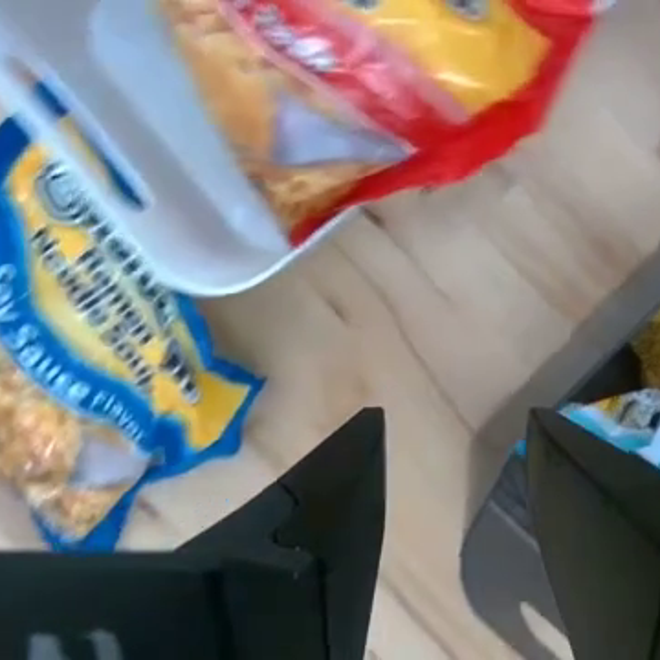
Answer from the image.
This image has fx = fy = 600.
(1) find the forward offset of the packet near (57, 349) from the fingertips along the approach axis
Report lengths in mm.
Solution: 99 mm
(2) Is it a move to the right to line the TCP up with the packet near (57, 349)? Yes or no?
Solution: no
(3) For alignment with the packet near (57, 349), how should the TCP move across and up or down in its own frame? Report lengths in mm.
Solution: 133 mm to the left / 23 mm down
